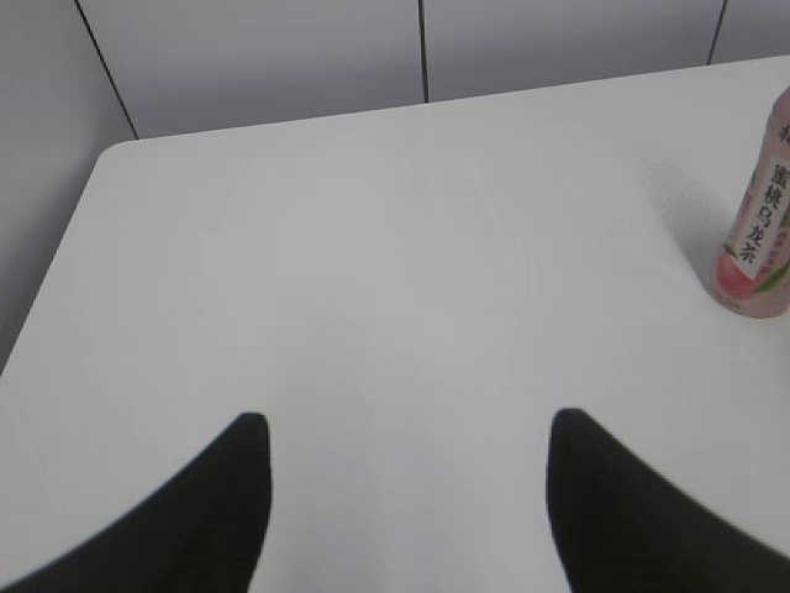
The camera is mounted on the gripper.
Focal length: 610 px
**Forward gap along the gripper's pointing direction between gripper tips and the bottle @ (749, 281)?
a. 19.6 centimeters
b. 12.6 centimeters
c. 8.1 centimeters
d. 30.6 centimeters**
d

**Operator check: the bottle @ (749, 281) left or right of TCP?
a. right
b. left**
a

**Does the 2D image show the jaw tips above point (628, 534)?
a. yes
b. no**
a

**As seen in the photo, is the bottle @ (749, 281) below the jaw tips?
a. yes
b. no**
b

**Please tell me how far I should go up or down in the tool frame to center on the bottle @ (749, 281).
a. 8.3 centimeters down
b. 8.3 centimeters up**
a

